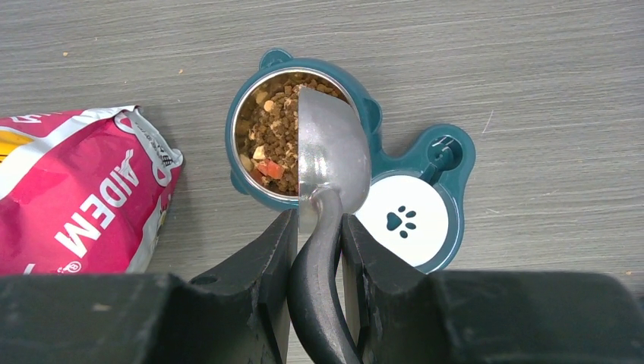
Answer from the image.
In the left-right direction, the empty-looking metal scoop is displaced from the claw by 0.3 in to the right.
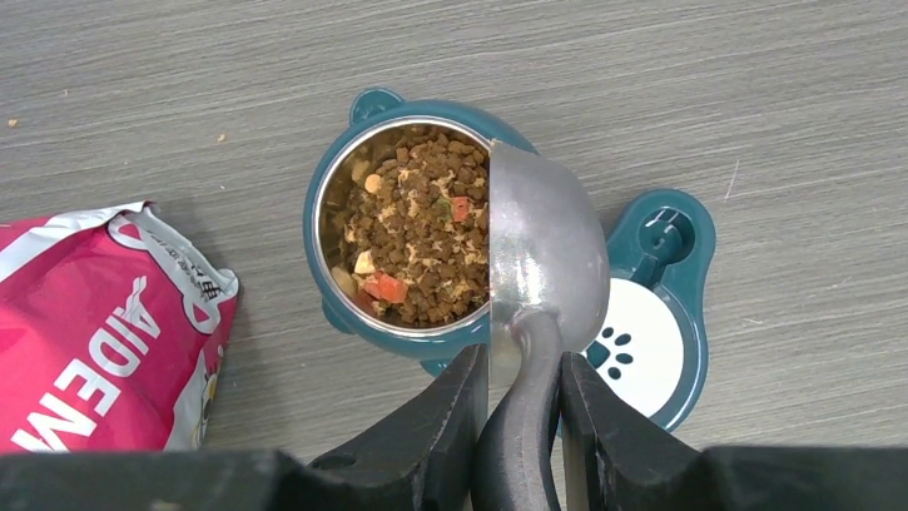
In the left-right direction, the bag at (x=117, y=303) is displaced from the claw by 7.9 in to the left.
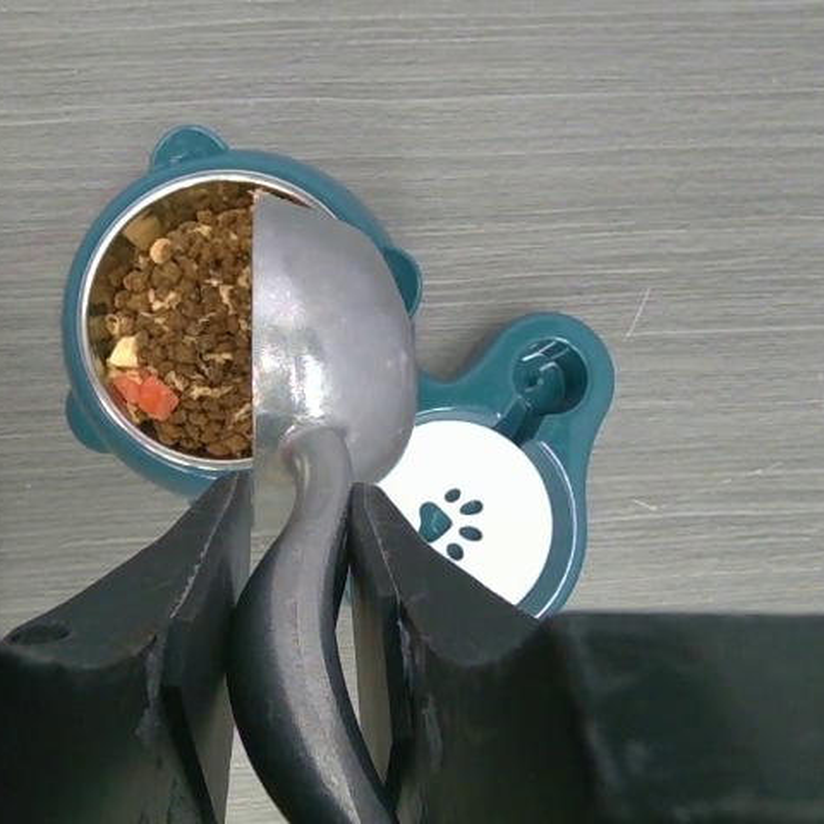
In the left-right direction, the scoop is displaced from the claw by 0.3 in to the right.
